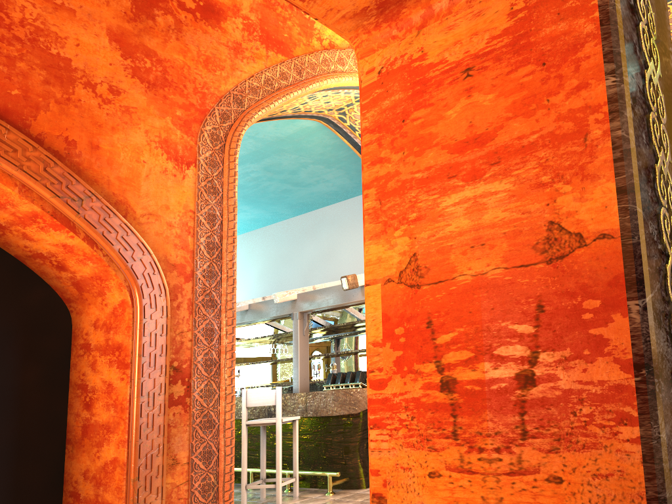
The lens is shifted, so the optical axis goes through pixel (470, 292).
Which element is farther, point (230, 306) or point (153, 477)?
point (230, 306)

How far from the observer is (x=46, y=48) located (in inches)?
129

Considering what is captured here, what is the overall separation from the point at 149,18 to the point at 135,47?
0.90 feet

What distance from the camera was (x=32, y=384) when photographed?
145 inches

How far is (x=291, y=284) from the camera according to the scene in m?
10.2

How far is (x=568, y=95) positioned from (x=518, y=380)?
0.94 metres

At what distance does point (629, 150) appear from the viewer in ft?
5.64

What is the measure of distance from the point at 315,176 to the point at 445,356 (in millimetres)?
7105

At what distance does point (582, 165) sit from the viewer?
178 cm

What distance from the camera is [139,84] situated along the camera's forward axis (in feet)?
12.2

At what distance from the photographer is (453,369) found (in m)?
1.98

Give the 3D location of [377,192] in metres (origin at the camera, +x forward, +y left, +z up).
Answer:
(2.27, 0.39, 0.40)

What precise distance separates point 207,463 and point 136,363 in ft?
2.69

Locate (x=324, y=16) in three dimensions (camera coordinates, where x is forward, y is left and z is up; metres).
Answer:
(2.23, 0.60, 1.10)

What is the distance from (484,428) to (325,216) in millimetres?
8579

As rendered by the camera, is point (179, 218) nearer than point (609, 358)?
No

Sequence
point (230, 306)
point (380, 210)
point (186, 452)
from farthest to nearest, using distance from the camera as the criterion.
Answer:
point (230, 306) > point (186, 452) > point (380, 210)

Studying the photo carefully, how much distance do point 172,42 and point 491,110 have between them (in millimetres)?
3149

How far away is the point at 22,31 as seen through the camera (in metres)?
3.19

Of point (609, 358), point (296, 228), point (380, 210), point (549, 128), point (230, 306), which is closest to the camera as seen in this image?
point (609, 358)

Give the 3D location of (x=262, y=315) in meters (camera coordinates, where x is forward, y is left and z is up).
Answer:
(8.14, 3.03, -0.35)

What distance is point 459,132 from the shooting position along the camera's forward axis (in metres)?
2.07
